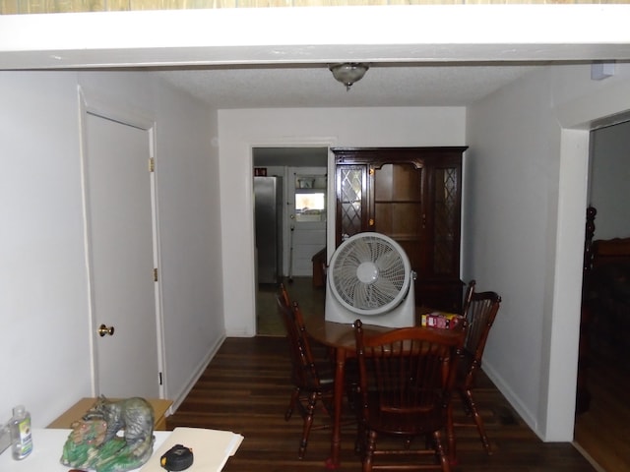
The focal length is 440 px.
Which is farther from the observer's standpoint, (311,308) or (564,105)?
(311,308)

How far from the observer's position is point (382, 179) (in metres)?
3.85

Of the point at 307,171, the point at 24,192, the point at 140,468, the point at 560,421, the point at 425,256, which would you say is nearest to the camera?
the point at 140,468

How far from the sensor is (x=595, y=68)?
2.04 meters

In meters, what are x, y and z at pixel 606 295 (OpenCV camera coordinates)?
(2.60, 0.53, 3.88)

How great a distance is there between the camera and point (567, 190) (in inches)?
93.0

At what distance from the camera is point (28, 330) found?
5.02 feet

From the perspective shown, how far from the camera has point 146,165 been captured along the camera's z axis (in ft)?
8.53

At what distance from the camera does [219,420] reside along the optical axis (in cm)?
282

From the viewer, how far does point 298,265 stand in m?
7.55

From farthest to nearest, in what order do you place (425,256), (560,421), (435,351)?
(425,256), (560,421), (435,351)

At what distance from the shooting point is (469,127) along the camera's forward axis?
3963 millimetres

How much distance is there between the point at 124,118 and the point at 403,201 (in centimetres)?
239

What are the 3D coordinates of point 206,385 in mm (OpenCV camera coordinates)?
(-830, 1145, 3324)

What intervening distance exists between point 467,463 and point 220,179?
3122mm

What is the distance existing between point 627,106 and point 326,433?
231 centimetres

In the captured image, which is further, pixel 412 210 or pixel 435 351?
pixel 412 210

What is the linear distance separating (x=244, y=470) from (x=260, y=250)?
4.42m

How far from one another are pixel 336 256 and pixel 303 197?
4964 mm

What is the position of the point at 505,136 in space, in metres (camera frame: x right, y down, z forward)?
(1.39, -0.73, 3.17)

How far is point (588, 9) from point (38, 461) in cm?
190

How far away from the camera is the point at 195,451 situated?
124cm

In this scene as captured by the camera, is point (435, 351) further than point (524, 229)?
No
